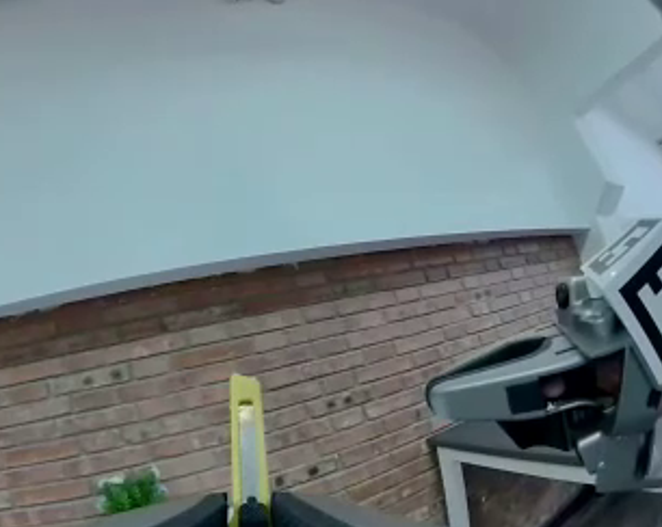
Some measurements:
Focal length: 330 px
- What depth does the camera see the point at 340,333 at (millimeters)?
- 1081 mm.
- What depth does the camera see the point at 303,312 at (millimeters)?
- 1060 mm.
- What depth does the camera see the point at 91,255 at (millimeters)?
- 714 mm.
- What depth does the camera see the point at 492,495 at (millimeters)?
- 1083 mm.
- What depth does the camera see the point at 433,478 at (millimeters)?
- 1006 mm.
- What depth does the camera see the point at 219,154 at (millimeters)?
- 954 mm.
